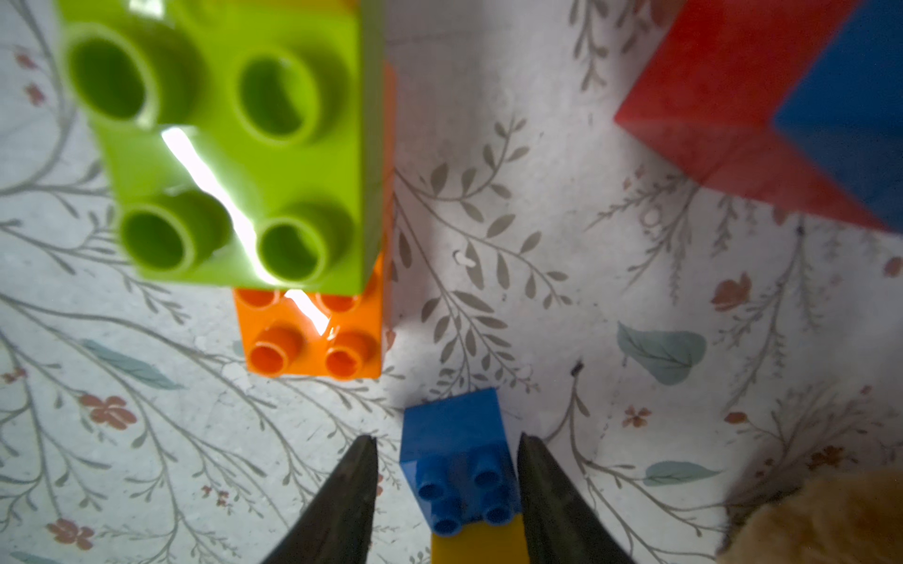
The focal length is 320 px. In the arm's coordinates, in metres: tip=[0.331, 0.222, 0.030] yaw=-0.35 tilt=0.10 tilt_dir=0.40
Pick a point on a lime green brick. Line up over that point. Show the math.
Lime green brick: pixel (235, 146)
Where the gripper would land: (450, 456)
Error right in the picture: about -0.028 m
Error up in the picture: about 0.082 m
Picture right, in the arm's axes = (cos(yaw), sin(yaw)) = (cos(-0.35), sin(-0.35)) = (0.939, -0.343)
Picture up, in the arm's axes = (-sin(yaw), cos(yaw)) = (0.343, 0.939)
Move = error right * picture right + error up * picture up = -0.028 * (0.939, -0.343) + 0.082 * (0.343, 0.939) = (0.002, 0.087) m
Target = tip + move = (0.331, 0.222) + (0.002, 0.087) = (0.333, 0.309) m
Distance to move = sqrt(0.002^2 + 0.087^2) = 0.087 m
Lined up already (within 0.02 m)? 0.087 >= 0.02, so no
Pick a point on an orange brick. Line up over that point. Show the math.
Orange brick: pixel (312, 336)
Where the gripper would land: (450, 456)
Error right in the picture: about -0.031 m
Error up in the picture: about 0.045 m
Picture right, in the arm's axes = (cos(yaw), sin(yaw)) = (cos(-0.35), sin(-0.35)) = (0.939, -0.343)
Picture up, in the arm's axes = (-sin(yaw), cos(yaw)) = (0.343, 0.939)
Move = error right * picture right + error up * picture up = -0.031 * (0.939, -0.343) + 0.045 * (0.343, 0.939) = (-0.014, 0.053) m
Target = tip + move = (0.331, 0.222) + (-0.014, 0.053) = (0.317, 0.275) m
Distance to move = sqrt((-0.014)^2 + 0.053^2) = 0.055 m
Lined up already (within 0.02 m)? 0.055 >= 0.02, so no
